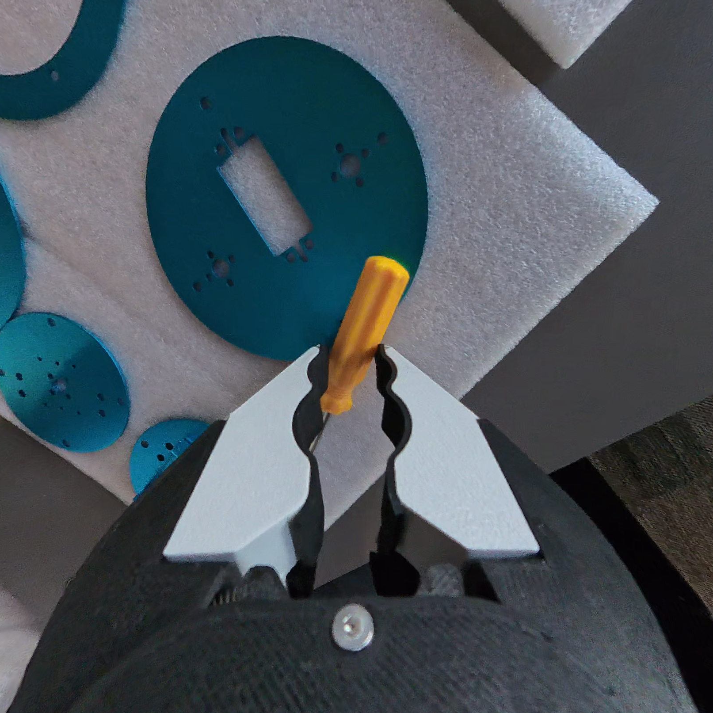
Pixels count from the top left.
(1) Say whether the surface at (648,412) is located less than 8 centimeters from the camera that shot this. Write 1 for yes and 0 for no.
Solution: 0
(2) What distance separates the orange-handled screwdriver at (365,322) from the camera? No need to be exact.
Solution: 14 centimeters
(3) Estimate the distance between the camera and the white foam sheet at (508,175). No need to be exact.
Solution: 14 centimeters
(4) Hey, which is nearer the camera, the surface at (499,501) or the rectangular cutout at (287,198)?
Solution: The surface at (499,501)
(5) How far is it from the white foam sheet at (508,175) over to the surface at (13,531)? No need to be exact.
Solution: 36 centimeters
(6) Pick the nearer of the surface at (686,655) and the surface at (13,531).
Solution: The surface at (13,531)
